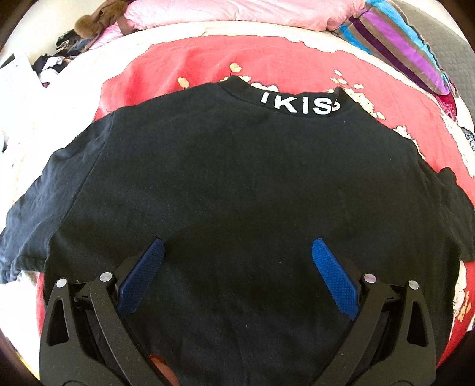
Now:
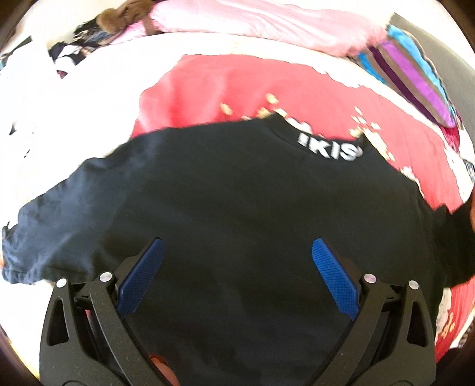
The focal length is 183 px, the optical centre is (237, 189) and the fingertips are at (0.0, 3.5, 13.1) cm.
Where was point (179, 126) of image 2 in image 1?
[133, 104]
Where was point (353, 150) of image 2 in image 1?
[327, 103]
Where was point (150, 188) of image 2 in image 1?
[107, 168]
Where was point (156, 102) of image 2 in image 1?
[116, 88]
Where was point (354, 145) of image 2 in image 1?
[329, 98]
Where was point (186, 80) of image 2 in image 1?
[147, 64]
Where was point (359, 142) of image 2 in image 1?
[335, 96]
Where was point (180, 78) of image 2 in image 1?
[142, 63]
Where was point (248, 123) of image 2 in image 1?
[202, 89]
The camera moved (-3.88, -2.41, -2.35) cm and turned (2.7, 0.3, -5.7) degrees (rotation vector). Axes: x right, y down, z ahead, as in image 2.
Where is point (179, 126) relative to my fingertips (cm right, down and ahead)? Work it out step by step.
Same point in image 1: (133, 104)
Lens distortion: too large to triangulate
Estimated depth ≈ 19.2 cm
Right of the camera ≈ -6.6 cm
Down from the camera ≈ -7.1 cm
Offset = (right, down, depth) − fingertips = (-6.6, -7.1, 19.2) − (0.0, 3.5, 13.1) = (-6.6, -10.6, 6.1) cm
Between the fingers? no
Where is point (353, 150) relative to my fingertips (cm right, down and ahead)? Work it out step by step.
Same point in image 1: (327, 103)
Lens distortion: too large to triangulate
Estimated depth ≈ 18.7 cm
Right of the camera ≈ 14.2 cm
Down from the camera ≈ -4.8 cm
Offset = (right, down, depth) − fingertips = (14.2, -4.8, 18.7) − (0.0, 3.5, 13.1) = (14.2, -8.3, 5.6) cm
Between the fingers? no
